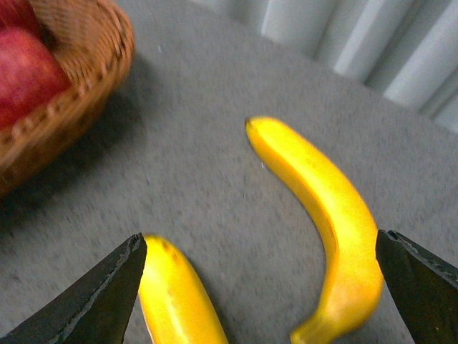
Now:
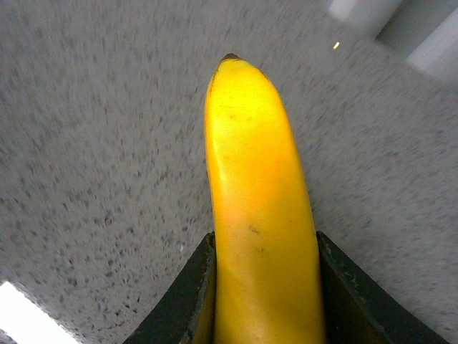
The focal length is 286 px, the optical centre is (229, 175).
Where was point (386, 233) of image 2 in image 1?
[382, 175]
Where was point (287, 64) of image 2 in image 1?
[314, 94]
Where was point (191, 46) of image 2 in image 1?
[260, 85]
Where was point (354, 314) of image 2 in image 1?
on the gripper
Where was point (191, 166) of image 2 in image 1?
hidden
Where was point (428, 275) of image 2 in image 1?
[408, 194]
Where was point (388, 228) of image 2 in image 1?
[383, 172]
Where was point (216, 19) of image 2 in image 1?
[271, 72]
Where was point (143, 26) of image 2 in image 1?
[232, 75]
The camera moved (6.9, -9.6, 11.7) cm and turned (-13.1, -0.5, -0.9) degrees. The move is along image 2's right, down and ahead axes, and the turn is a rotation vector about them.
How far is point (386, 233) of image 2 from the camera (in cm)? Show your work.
Match in image 1: (382, 175)
Lens distortion: small
Without the rotation = (382, 175) rotated by (13.1, 0.5, 0.9) degrees = (390, 111)
Disparity in y = 111 - 233 = -122 px
Pixels from centre = 111 - 175 = -64 px
Depth = (focal length * move down - pixels from centre * move ahead) / disparity = (286 * (-9.6) - (-64) * 11.7) / (-122) = (-2745.6 - (-748.8)) / (-122) = -1996.8 / (-122) = 16.4 cm
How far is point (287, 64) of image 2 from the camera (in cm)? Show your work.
Match in image 1: (314, 94)
Lens distortion: small
Without the rotation = (314, 94) rotated by (13.1, 0.5, 0.9) degrees = (327, 18)
Disparity in y = 18 - 64 = -46 px
Pixels from centre = 18 - 175 = -157 px
Depth = (focal length * move down - pixels from centre * move ahead) / disparity = (286 * (-9.6) - (-157) * 11.7) / (-46) = (-2745.6 - (-1836.9)) / (-46) = -908.7 / (-46) = 19.8 cm
